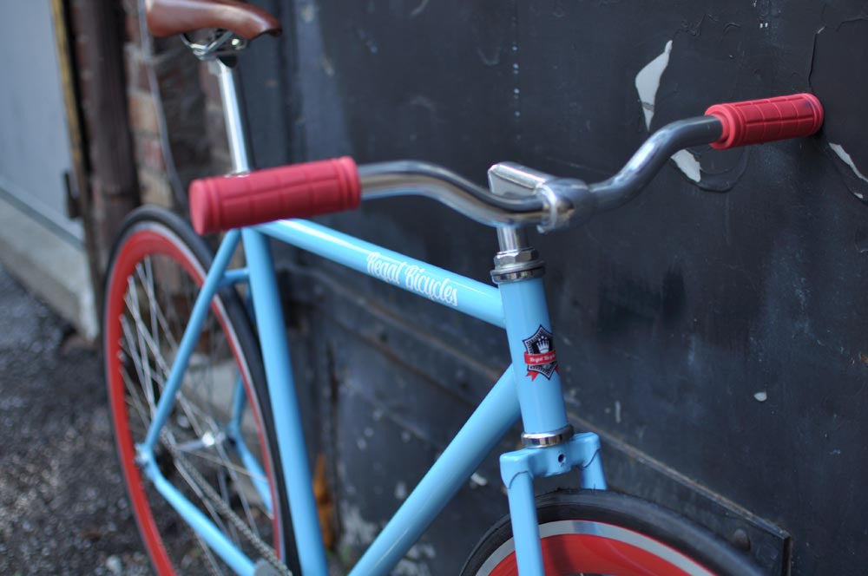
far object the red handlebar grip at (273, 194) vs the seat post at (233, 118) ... The seat post
